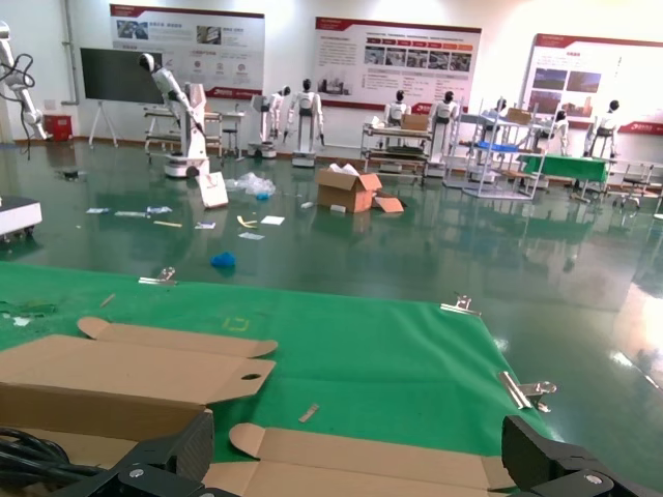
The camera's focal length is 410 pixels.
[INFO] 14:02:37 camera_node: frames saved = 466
Guess how far the glossy floor located at 414,249 is from the lens. (Unit: cm)
353
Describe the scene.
A green-covered table with an open cardboard box and metal clips fills the foreground, with dark gripper parts at the bottom edge. Beyond it is a large room with a shiny green floor, where scraps of litter and another cardboard box lie about. Several white robots, carts and shelves stand near the far wall.
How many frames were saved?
The log says 466 frames were saved.
Out of the surface at 109,477 and the surface at 503,227, which one is the farther away?
surface at 503,227
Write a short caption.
An open cardboard box on a green-covered table in a robotics workspace.
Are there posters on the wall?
Yes, on the back wall.
Depth of the surface at 299,188 from the viewer? (Unit: cm)
516
